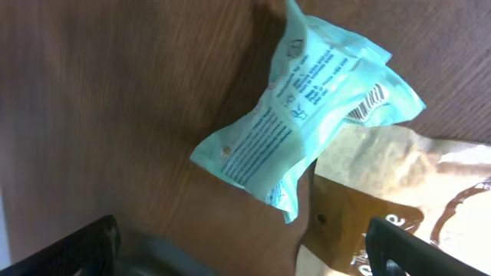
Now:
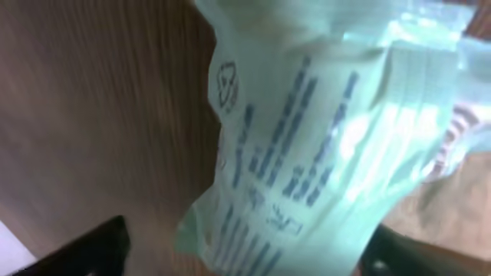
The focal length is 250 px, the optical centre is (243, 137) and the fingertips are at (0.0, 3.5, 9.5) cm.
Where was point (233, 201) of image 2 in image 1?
[272, 105]
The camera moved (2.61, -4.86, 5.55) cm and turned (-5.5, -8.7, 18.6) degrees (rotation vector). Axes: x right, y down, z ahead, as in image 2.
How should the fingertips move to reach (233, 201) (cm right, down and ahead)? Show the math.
In image 1: (272, 105)
Lens distortion: small
Corrected for the turn = (272, 105) rotated by (5.5, 8.7, -18.6) degrees = (295, 65)
Disparity in y = 65 - 201 = -136 px
Pixels from centre = 65 - 137 = -72 px
Depth = (focal length · move down - pixels from centre · move ahead) / disparity = (250 · (-4.86) - (-72) · 5.55) / (-136) = (-1215 - (-399.6)) / (-136) = -815.4 / (-136) = 6.0 cm
Right of the camera = (x - centre x) · depth / focal length = (233 - 243) · 6.0 / 250 = -0.2 cm
Down from the camera = (y - centre y) · depth / focal length = (201 - 137) · 6.0 / 250 = 1.5 cm
From the fingertips = (right, down, depth) - fingertips = (-0.2, 1.5, 6.0) - (0.0, 3.5, 9.5) = (-0.2, -2.0, -3.5) cm
If I closed now, would that point be between the fingertips? no
